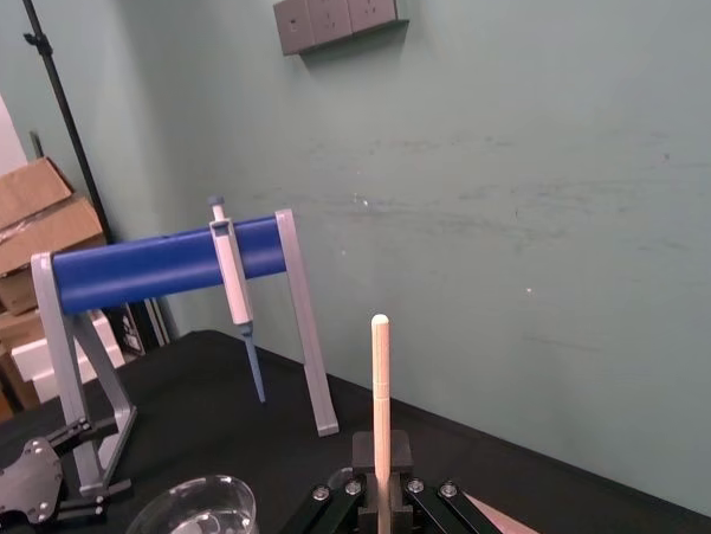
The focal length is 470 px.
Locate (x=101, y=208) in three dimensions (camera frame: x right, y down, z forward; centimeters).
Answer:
(-61.4, -14.0, 111.7)

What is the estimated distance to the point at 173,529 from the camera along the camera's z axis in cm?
35.7

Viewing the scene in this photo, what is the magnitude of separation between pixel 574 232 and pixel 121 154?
1.451m

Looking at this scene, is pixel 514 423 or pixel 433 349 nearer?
pixel 514 423

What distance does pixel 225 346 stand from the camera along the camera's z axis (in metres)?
0.858

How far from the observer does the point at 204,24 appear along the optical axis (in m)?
1.048

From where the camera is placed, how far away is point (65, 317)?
0.524 m

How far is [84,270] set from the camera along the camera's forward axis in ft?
1.716

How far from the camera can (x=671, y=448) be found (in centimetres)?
67.9

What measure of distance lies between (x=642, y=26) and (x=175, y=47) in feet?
3.352

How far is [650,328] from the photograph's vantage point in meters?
0.643

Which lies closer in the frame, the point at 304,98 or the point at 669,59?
the point at 669,59

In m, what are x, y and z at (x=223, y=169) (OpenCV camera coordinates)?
(-0.339, -0.248, 1.194)

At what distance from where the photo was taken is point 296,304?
561mm

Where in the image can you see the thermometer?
(380, 399)

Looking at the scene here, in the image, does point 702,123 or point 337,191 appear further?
point 337,191

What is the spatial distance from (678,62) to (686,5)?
0.056 metres

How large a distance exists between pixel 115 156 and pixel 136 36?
0.487 meters
